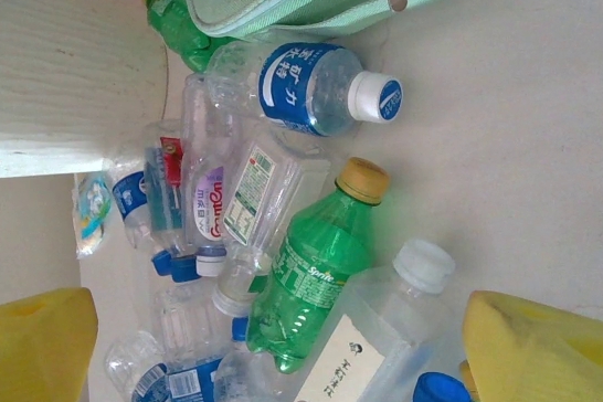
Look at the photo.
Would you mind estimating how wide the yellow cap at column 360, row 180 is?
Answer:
2.9 cm.
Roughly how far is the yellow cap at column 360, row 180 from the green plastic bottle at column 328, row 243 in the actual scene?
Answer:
4.4 cm.
